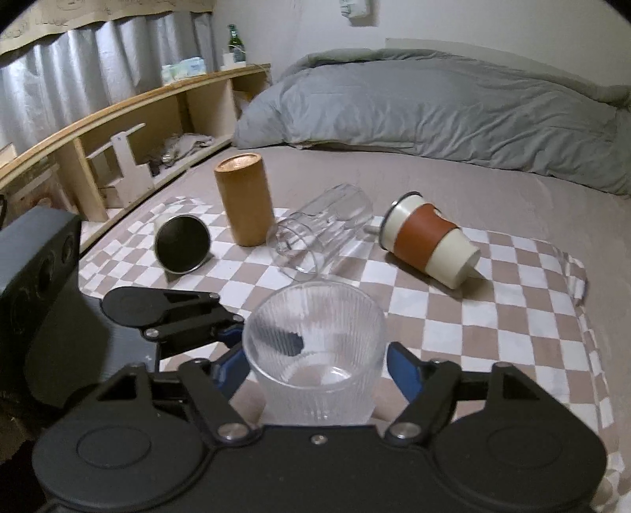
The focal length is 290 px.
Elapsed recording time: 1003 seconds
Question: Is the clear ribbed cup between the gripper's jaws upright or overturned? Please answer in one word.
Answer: Upright

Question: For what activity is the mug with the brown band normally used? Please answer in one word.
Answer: Drinking

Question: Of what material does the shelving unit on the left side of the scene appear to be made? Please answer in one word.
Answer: Wood

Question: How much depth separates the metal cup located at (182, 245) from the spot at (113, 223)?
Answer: Approximately 246 mm

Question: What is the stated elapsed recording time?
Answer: The stated elapsed recording time is 1003 seconds.

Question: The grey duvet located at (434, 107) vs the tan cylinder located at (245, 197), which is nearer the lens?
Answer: The tan cylinder

